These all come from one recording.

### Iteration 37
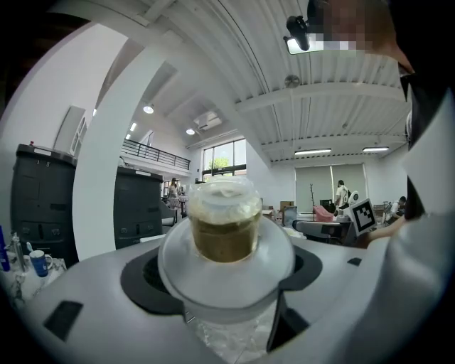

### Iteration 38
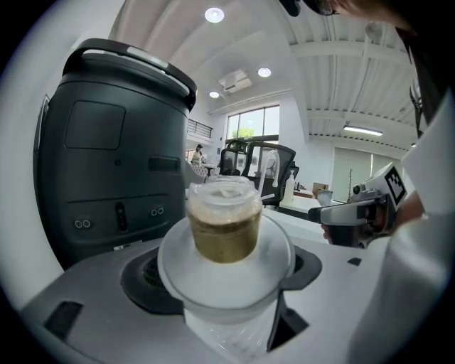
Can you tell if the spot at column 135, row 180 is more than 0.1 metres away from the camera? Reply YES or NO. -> YES.
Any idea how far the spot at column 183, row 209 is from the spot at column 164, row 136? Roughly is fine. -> About 0.3 metres, straight-line.
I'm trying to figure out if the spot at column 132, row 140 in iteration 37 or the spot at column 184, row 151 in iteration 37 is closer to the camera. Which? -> The spot at column 132, row 140 in iteration 37 is nearer.
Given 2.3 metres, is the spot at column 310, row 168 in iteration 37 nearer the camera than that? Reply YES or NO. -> NO.
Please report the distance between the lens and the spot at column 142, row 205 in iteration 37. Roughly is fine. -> Looks like 0.7 metres.
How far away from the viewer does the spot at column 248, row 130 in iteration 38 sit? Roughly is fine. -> The depth is 5.7 metres.
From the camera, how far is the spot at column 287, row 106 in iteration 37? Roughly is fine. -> The depth is 1.7 metres.
